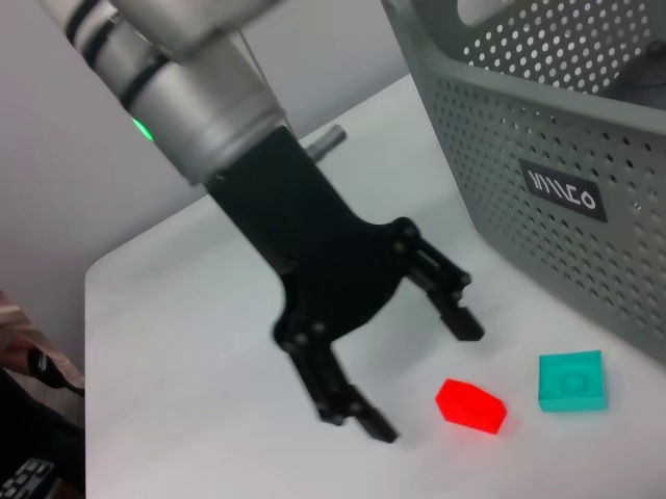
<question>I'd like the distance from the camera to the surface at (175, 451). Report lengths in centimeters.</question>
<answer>around 42.6 cm</answer>
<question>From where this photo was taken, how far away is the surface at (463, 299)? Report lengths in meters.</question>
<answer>around 0.417 m</answer>
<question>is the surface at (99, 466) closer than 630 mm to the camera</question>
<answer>yes</answer>
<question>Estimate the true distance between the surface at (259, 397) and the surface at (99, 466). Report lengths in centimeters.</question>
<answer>around 12.7 cm</answer>
